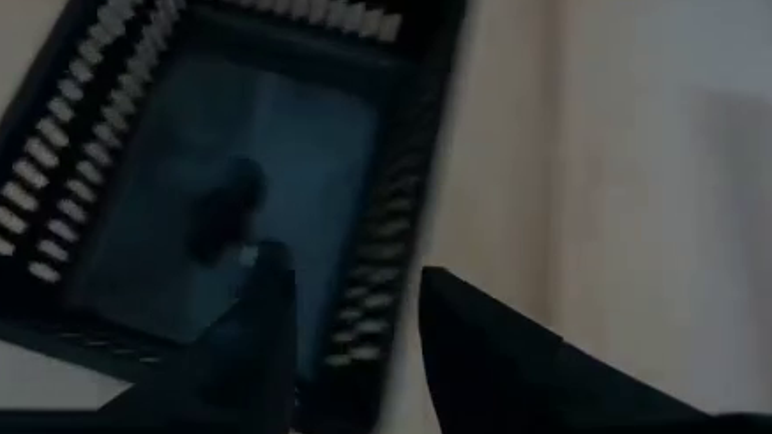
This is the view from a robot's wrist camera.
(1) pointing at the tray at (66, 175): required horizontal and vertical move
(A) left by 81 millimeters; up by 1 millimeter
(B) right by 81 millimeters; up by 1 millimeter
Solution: (A) left by 81 millimeters; up by 1 millimeter
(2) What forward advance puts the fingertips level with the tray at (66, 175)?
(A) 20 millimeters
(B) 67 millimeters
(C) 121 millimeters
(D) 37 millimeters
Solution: (B) 67 millimeters
